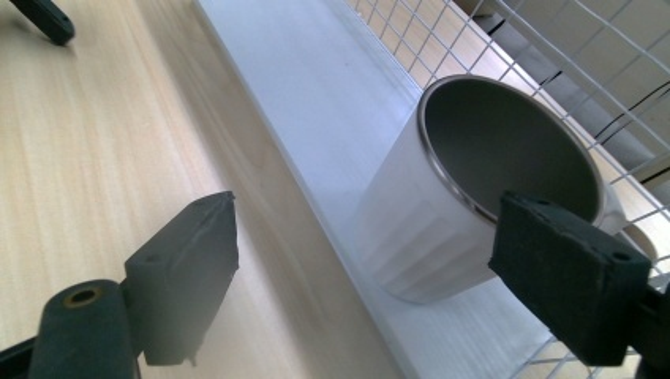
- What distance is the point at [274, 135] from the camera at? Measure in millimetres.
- 250 mm
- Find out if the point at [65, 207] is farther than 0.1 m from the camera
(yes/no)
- Yes
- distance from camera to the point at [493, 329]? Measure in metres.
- 0.207 m
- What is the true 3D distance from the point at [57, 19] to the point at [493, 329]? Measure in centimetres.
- 36.0 cm
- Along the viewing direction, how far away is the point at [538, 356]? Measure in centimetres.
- 20.4 cm
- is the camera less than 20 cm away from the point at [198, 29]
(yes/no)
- No
